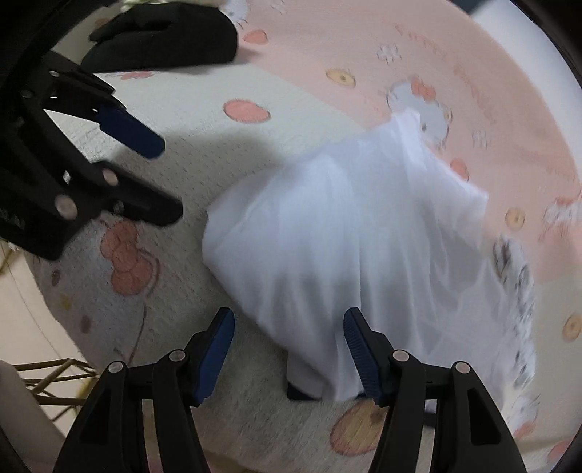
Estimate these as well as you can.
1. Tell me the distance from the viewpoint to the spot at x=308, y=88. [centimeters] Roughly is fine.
approximately 29 cm
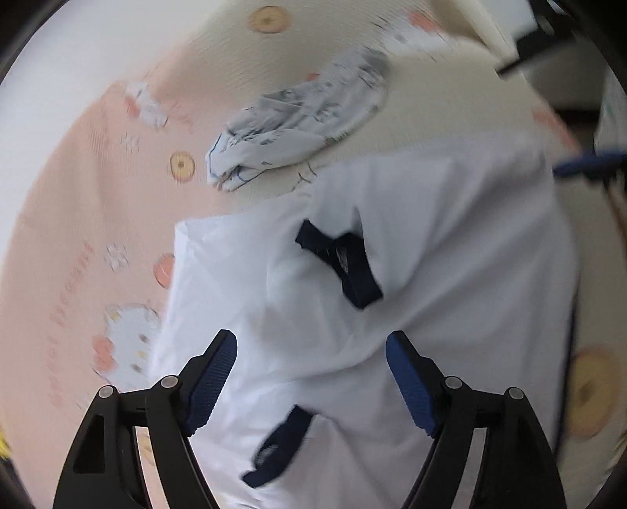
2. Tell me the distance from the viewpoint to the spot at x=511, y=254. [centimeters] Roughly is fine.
approximately 11 cm
